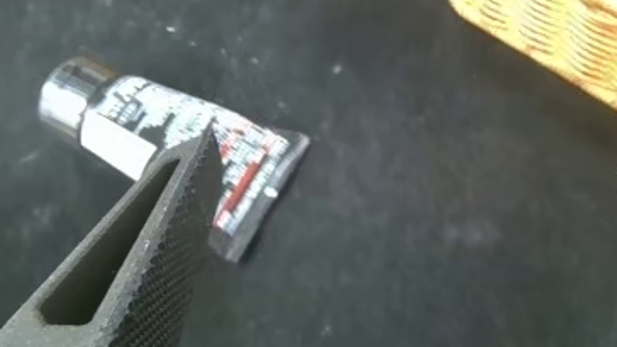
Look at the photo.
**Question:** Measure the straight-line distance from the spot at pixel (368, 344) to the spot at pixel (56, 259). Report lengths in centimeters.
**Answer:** approx 17.5 centimeters

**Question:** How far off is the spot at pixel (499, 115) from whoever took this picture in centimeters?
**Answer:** 28.1 centimeters from the camera.

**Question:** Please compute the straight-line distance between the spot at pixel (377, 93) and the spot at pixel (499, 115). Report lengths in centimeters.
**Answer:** ~6.8 centimeters

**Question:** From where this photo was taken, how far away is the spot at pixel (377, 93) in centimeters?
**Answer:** I'd estimate 30.6 centimeters.

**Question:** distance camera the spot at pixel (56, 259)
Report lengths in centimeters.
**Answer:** Around 31.1 centimeters.

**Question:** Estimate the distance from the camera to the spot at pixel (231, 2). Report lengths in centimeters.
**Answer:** 36.3 centimeters or so.

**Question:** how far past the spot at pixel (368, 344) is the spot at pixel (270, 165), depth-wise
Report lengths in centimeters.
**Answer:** That's about 4.8 centimeters.

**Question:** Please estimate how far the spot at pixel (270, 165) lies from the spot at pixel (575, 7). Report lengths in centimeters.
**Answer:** The distance is about 16.8 centimeters.

